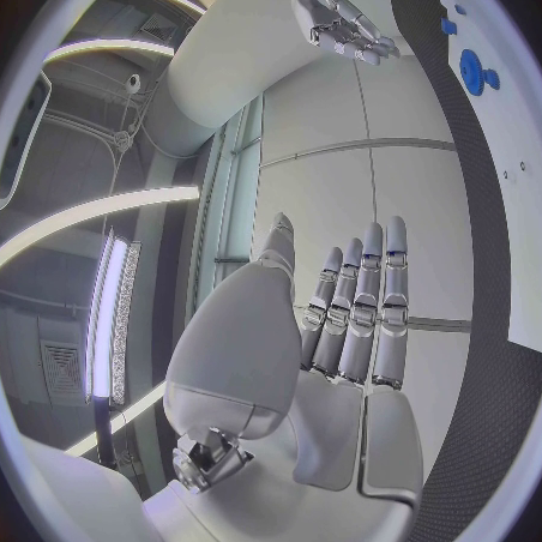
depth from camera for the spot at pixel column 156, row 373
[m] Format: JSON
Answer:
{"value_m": 1.61}
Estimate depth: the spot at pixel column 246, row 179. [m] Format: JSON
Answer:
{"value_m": 1.84}
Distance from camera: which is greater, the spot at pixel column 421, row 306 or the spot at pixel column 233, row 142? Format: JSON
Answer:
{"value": "spot at pixel column 233, row 142"}
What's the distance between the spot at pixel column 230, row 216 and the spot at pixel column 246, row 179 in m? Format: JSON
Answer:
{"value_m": 0.42}
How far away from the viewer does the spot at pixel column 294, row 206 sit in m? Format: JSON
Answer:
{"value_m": 1.05}
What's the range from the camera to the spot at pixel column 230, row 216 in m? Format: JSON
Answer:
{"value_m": 1.99}
